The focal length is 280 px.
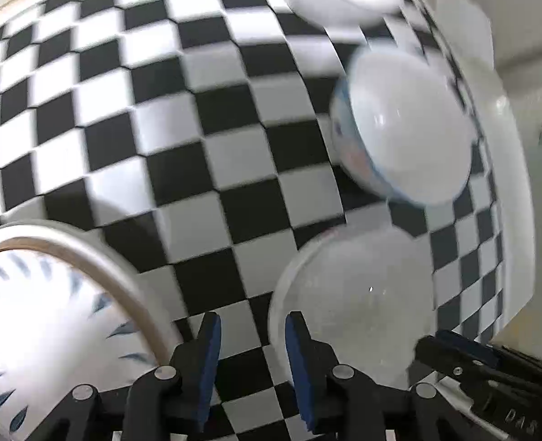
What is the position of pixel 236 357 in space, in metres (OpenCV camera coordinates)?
(-0.024, 0.097, 0.181)

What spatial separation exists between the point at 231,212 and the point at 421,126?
0.522 ft

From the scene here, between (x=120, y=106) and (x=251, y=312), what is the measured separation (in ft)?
0.57

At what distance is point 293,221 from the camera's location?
193 millimetres

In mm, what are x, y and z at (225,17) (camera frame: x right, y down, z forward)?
(-34, -170, 185)

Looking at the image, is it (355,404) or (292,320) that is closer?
(355,404)

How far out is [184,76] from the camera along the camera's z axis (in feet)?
0.58

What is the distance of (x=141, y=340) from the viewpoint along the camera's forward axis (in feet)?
0.41

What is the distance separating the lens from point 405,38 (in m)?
0.23

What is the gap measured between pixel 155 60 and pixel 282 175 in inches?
5.15

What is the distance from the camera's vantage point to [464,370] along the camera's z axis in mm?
112

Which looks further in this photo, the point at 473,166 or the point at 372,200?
the point at 473,166

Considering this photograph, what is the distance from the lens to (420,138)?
189 mm

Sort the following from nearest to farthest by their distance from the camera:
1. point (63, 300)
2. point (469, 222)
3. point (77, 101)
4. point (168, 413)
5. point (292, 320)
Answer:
point (168, 413), point (292, 320), point (63, 300), point (77, 101), point (469, 222)

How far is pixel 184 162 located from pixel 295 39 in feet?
0.46

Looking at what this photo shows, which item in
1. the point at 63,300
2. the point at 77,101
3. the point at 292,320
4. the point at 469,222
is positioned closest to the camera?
the point at 292,320

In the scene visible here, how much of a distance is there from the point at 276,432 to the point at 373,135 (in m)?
0.26

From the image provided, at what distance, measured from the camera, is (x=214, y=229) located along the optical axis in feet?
0.59

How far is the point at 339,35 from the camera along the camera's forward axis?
21.1 centimetres

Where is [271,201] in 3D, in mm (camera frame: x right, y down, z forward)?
(0, -13, 190)

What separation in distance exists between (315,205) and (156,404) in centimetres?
16.5

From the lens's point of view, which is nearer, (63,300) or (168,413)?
(168,413)

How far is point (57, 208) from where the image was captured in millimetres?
152
